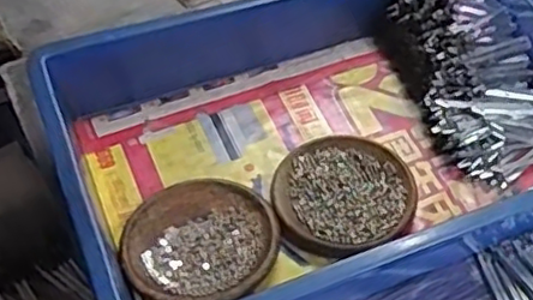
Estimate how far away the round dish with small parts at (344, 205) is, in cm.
59.1
